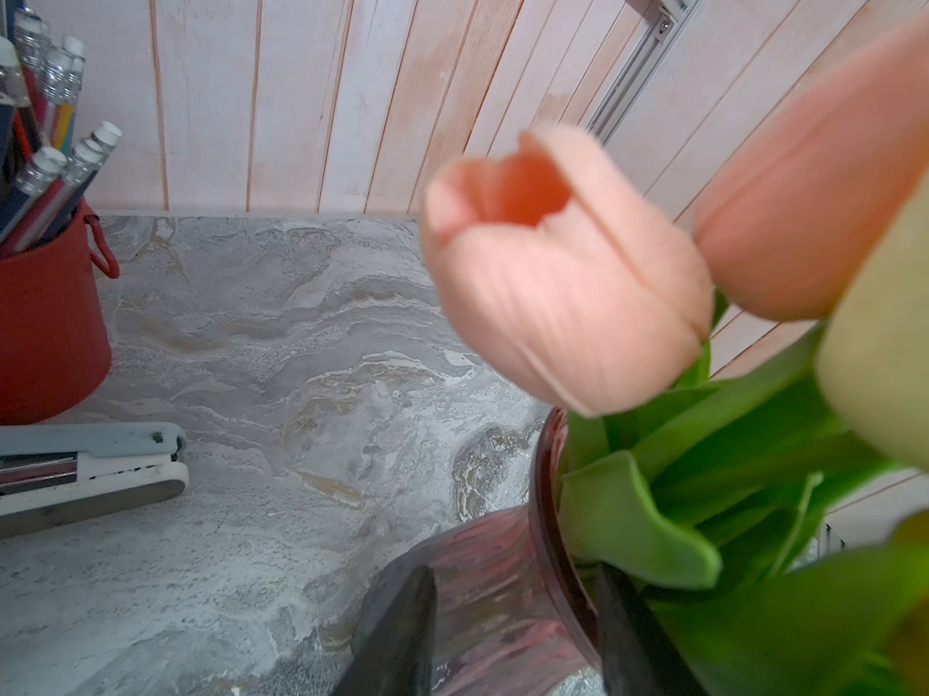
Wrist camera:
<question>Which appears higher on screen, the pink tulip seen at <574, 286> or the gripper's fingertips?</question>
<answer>the pink tulip seen at <574, 286></answer>
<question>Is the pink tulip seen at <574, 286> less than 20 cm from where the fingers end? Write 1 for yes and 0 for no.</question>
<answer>1</answer>
